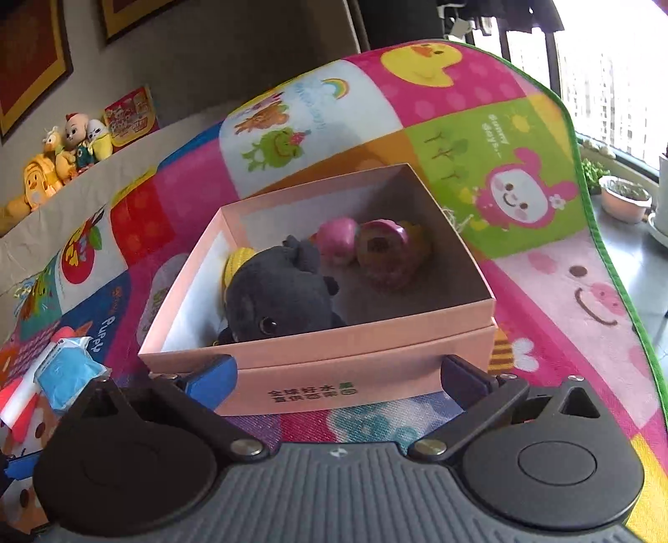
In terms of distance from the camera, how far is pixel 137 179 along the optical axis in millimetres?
360

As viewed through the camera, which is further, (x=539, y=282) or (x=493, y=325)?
(x=539, y=282)

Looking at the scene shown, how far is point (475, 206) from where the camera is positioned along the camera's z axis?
300 millimetres

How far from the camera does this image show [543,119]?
0.297 m

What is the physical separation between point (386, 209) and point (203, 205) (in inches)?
8.32

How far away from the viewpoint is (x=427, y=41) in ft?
1.138

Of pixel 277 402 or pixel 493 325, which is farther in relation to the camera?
pixel 277 402

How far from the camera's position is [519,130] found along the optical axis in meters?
0.298

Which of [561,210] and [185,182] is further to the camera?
[185,182]

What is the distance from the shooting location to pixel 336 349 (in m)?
0.130

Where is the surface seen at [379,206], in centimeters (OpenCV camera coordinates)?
(3.8, -7.2, 28.3)

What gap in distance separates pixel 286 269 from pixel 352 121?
0.222 meters

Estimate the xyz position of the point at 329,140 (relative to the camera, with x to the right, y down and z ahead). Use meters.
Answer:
(-0.010, -0.156, 0.317)

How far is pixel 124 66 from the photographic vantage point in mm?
799

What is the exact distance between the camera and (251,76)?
0.909 m

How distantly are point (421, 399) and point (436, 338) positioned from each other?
0.066 m

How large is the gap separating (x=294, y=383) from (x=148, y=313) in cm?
26.4

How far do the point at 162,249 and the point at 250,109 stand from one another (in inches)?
8.63

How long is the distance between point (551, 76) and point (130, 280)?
2785 mm

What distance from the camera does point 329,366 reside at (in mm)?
133

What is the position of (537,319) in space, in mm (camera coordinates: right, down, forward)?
(147, 27, 196)

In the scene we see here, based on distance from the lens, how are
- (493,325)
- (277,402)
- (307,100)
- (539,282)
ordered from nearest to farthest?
(493,325), (277,402), (539,282), (307,100)

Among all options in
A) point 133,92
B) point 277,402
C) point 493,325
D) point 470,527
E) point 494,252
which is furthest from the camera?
point 133,92
